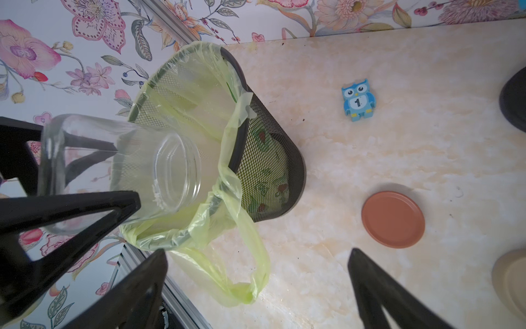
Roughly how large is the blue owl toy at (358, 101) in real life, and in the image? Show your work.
Physical size ≈ 6.6 cm
Edges: (352, 85), (364, 117)
Size in pixels = √((364 − 352)² + (117 − 85)²) = 34 px
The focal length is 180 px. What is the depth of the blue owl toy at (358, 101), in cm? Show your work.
Distance from the camera = focal length × physical size ÷ size in pixels = 180 × 6.6 ÷ 34 = 34.9 cm
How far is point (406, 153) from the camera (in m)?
0.312
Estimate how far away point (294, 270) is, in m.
0.361
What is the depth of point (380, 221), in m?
0.295
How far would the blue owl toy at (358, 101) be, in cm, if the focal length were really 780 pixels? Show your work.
Distance from the camera = focal length × physical size ÷ size in pixels = 780 × 6.6 ÷ 34 = 151.4 cm
